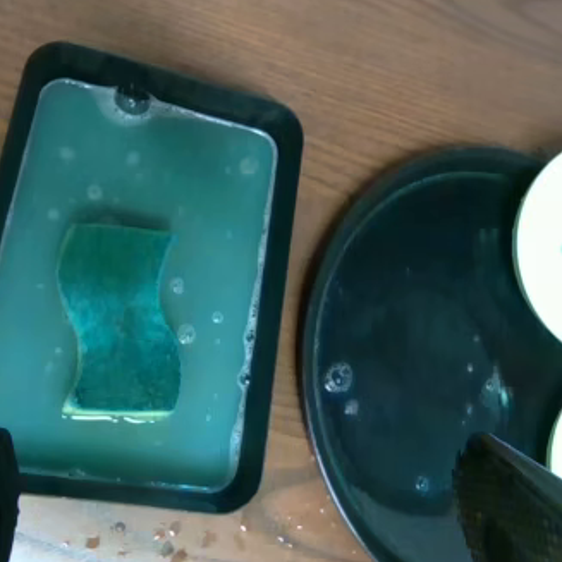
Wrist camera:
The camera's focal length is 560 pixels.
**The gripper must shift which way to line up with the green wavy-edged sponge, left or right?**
left

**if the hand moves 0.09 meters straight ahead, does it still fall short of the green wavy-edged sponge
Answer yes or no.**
yes

